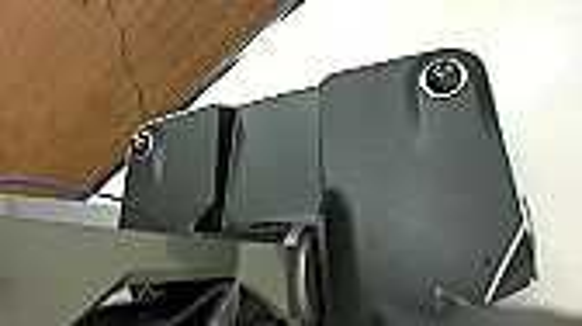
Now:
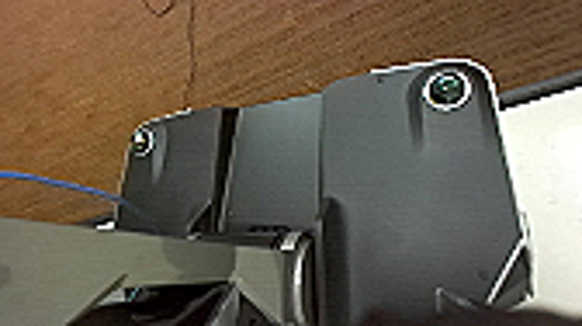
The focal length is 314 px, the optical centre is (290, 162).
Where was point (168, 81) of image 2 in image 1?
hidden
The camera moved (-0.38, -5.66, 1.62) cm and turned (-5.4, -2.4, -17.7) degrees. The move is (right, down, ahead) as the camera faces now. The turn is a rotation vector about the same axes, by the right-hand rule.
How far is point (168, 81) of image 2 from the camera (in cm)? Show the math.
In image 1: hidden, so can't triangulate
Depth by eye ≈ 101.8 cm
